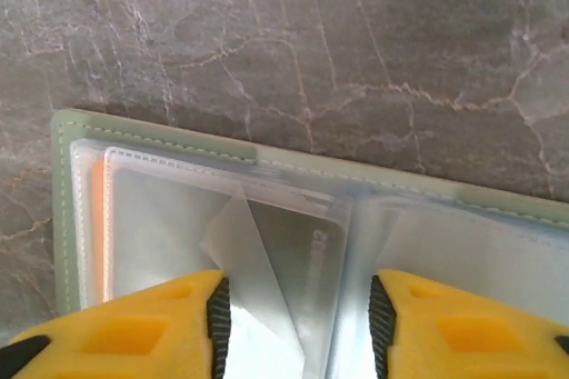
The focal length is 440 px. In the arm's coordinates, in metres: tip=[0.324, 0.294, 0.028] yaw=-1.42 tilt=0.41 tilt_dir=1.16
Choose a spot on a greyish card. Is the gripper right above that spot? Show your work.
Greyish card: at (311, 240)
Where the gripper would land: (316, 263)
Error right in the picture: about -0.001 m
Error up in the picture: about 0.005 m
Picture right, in the arm's axes = (cos(yaw), sin(yaw)) = (cos(-1.42), sin(-1.42)) = (0.150, -0.989)
Picture up, in the arm's axes = (-sin(yaw), cos(yaw)) = (0.989, 0.150)
Move = error right * picture right + error up * picture up = -0.001 * (0.150, -0.989) + 0.005 * (0.989, 0.150) = (0.005, 0.002) m
New position = tip + move = (0.324, 0.294) + (0.005, 0.002) = (0.329, 0.296) m
Distance to move = sqrt(0.005^2 + 0.002^2) = 0.005 m
Lined up (within 0.02 m)? 0.005 < 0.02, so yes
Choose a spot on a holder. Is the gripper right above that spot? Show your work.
Holder: at (161, 135)
Where the gripper would land: (316, 263)
Error right in the picture: about -0.039 m
Error up in the picture: about 0.028 m
Picture right, in the arm's axes = (cos(yaw), sin(yaw)) = (cos(-1.42), sin(-1.42)) = (0.150, -0.989)
Picture up, in the arm's axes = (-sin(yaw), cos(yaw)) = (0.989, 0.150)
Move = error right * picture right + error up * picture up = -0.039 * (0.150, -0.989) + 0.028 * (0.989, 0.150) = (0.022, 0.043) m
New position = tip + move = (0.324, 0.294) + (0.022, 0.043) = (0.346, 0.337) m
Distance to move = sqrt(0.022^2 + 0.043^2) = 0.048 m
Lined up (within 0.02 m)? 0.048 >= 0.02, so no
